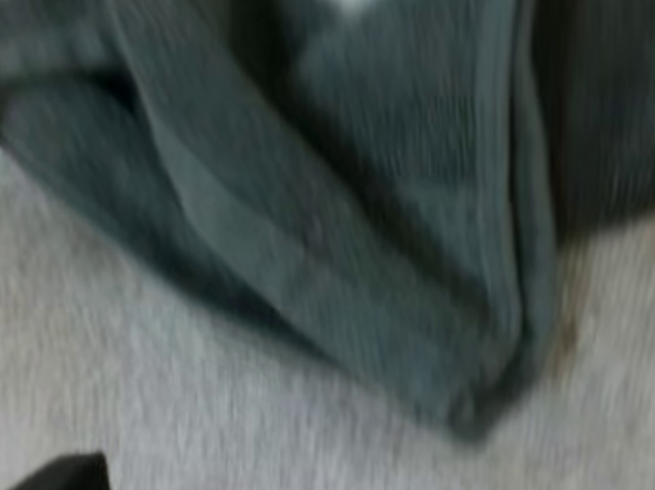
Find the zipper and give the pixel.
This photo doesn't show any zipper.
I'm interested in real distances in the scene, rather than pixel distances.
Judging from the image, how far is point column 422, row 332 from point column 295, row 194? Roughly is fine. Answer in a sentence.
Taking depth into account, point column 422, row 332 and point column 295, row 194 are 53 millimetres apart.
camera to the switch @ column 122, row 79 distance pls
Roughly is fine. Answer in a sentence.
I'd need a view that shows the switch, and this one doesn't.
